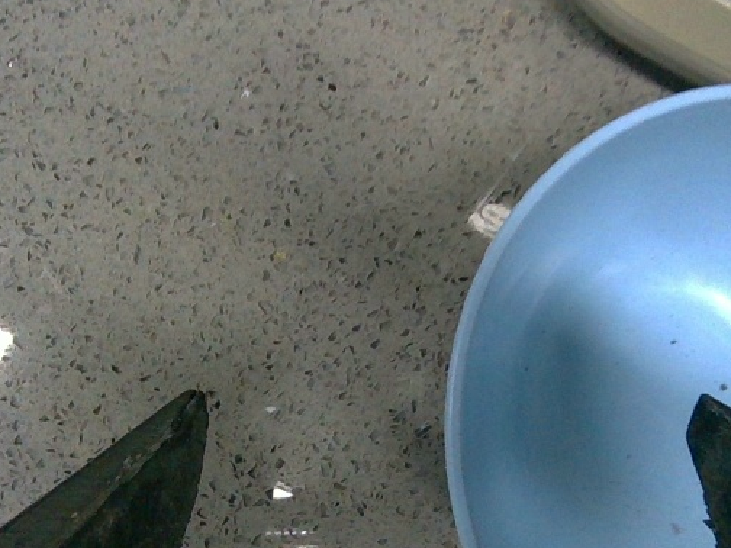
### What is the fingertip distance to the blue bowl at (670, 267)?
3.5 in.

